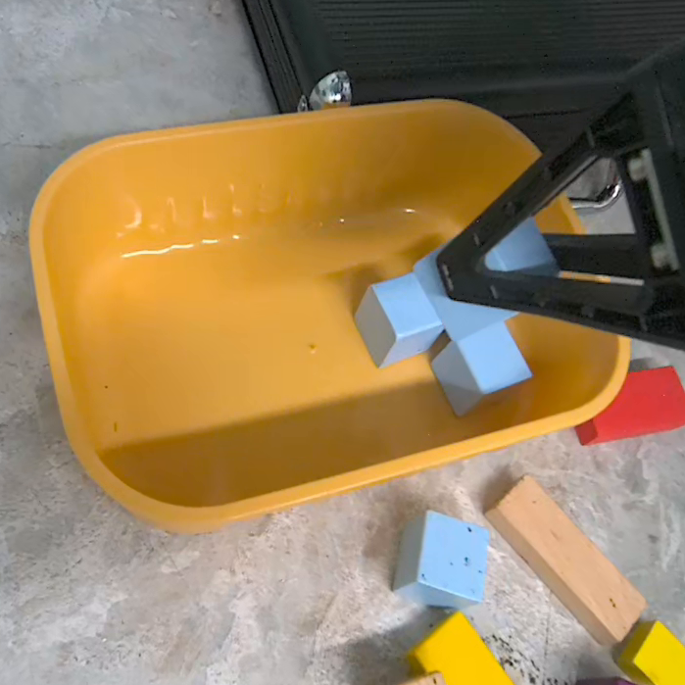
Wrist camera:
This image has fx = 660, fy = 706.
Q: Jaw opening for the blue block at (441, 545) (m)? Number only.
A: 0.036
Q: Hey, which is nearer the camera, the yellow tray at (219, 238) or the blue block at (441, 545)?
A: blue block
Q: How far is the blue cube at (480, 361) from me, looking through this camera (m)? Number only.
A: 0.311
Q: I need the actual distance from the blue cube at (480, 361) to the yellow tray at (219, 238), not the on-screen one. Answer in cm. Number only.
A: 14.3
